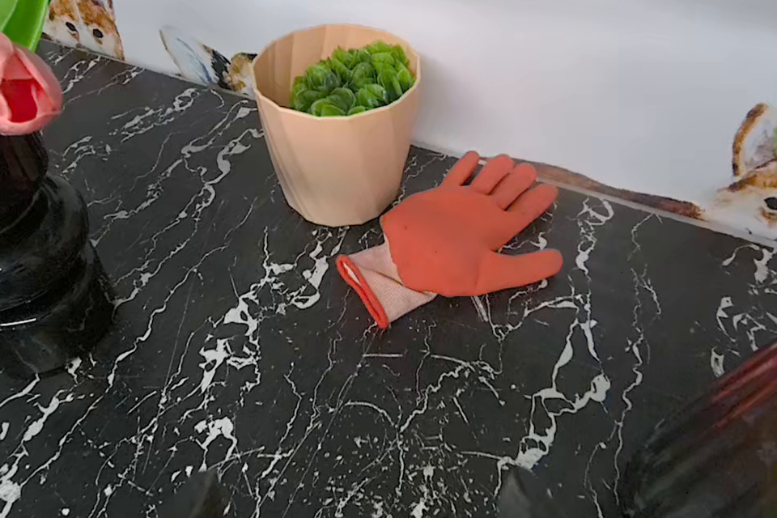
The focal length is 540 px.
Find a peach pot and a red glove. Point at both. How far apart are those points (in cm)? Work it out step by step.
Peach pot: pixel (338, 159), depth ≈ 40.8 cm
Red glove: pixel (452, 227), depth ≈ 44.0 cm
Gap across the image ≈ 10.3 cm
Depth gap = 44.0 - 40.8 = 3.2 cm
Total distance = √(gap across the image² + depth gap²) = √(10.3² + 3.2²) = 10.8 cm
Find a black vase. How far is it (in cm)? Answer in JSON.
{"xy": [3, 260], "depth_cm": 32.6}
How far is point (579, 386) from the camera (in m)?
0.37
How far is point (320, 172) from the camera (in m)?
0.42
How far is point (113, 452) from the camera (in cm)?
34.3
